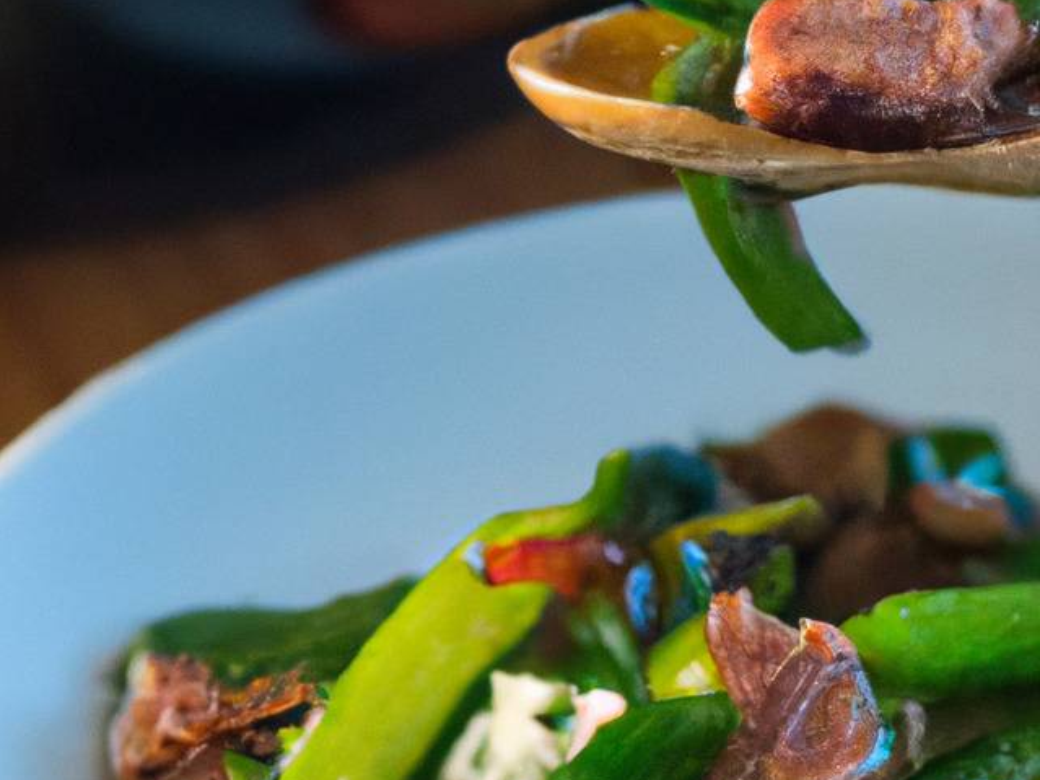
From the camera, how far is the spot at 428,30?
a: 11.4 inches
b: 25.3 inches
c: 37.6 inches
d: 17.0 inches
d
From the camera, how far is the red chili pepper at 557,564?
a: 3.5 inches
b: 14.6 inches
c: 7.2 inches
b
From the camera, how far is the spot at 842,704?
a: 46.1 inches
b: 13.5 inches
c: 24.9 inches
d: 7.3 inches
b
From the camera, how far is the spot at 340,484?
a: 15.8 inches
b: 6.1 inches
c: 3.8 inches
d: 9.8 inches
a
